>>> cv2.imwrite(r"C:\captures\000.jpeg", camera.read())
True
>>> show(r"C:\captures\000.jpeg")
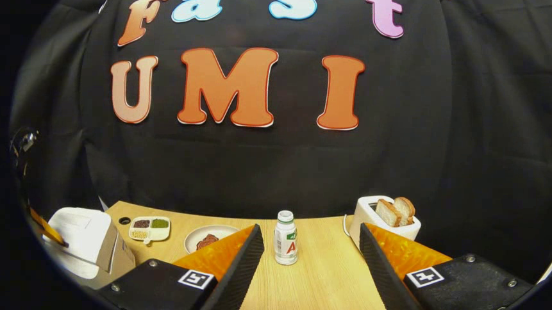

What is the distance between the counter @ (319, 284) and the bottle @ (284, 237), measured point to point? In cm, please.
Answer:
17.0 cm
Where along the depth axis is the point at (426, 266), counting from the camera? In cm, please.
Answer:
7.0 cm
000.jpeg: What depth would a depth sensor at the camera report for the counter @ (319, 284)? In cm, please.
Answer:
40.3 cm
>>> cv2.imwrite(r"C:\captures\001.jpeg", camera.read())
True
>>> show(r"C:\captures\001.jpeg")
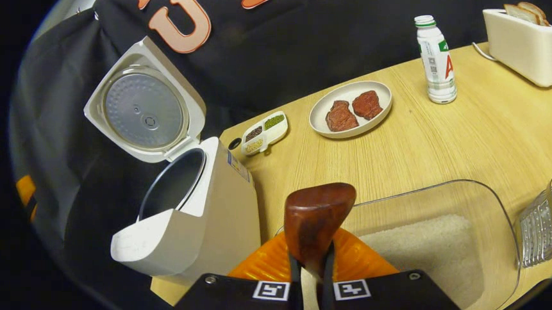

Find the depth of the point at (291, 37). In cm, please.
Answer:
56.9 cm
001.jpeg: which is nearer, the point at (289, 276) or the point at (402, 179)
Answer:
the point at (289, 276)
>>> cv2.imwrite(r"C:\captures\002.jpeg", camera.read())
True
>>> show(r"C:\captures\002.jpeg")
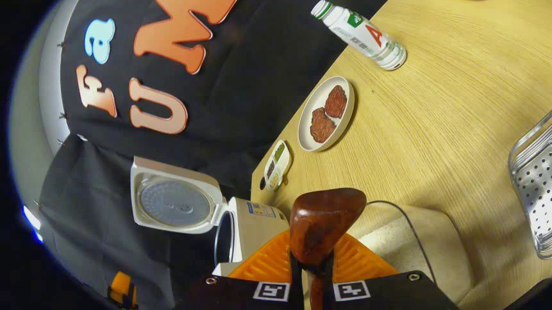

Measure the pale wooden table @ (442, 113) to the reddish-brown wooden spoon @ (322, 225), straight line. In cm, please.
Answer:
25.6 cm
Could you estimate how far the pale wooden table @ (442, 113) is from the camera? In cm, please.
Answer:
20.5 cm
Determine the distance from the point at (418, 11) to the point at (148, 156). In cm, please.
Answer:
140.6 cm
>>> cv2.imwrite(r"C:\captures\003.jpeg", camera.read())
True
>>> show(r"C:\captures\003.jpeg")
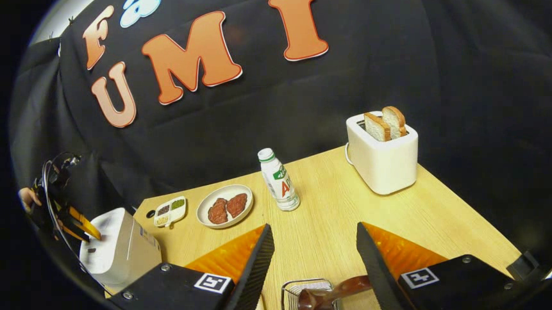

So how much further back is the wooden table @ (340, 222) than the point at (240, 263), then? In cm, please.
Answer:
33.8 cm
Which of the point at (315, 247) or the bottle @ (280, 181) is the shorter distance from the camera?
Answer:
the point at (315, 247)
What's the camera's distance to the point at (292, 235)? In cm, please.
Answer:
45.1 cm
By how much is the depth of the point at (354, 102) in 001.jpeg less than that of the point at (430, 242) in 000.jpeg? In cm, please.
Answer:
29.3 cm
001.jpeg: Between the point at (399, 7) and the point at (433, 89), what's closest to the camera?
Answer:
the point at (433, 89)
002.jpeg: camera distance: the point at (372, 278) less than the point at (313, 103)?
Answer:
yes
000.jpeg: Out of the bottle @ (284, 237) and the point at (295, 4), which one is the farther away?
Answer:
the point at (295, 4)
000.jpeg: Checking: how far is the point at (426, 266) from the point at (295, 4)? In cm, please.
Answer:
89.2 cm
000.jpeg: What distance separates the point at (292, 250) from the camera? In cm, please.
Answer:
45.9 cm
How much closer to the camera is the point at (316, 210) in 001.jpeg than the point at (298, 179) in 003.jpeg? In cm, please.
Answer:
57.6 cm
